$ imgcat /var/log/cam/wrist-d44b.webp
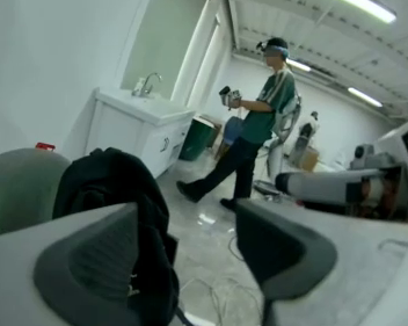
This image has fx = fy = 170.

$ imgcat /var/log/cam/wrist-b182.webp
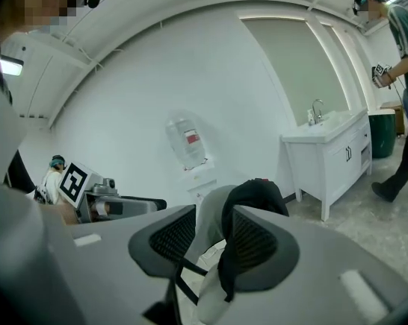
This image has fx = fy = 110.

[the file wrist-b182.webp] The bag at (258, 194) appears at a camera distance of 38 centimeters.
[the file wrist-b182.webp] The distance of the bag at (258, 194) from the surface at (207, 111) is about 92 centimeters.
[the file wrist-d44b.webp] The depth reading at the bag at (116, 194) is 36 centimeters.
